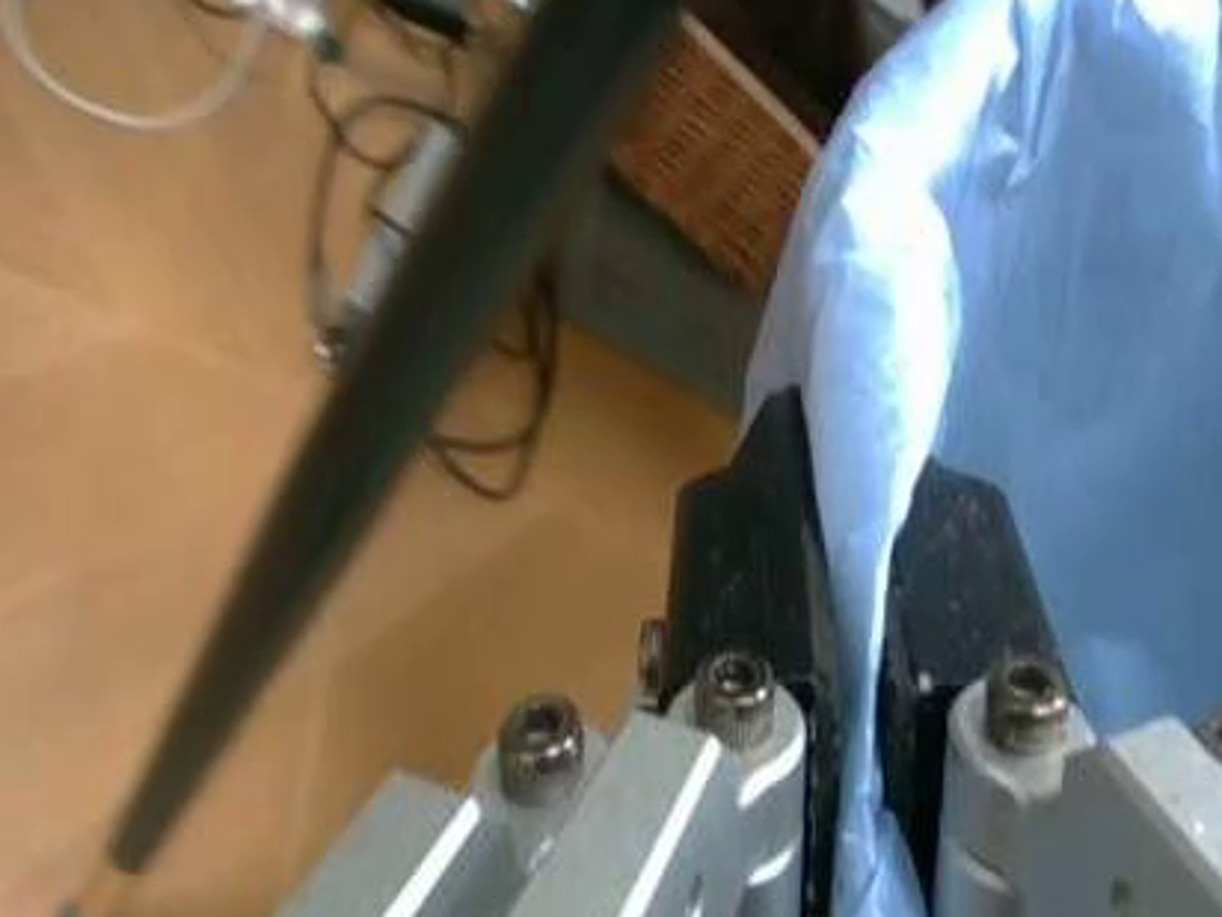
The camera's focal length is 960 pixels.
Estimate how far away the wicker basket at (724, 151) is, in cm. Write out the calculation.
True span ≈ 17.2 cm
Edge pixels: (666, 215), (772, 99)
Span in the image = √((772 − 666)² + (215 − 99)²) = 157 px
Depth = focal length × true span ÷ span in the image = 960 × 17.2 ÷ 157 = 105.2 cm
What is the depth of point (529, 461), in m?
1.035
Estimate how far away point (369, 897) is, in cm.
7.8
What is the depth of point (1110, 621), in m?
0.223
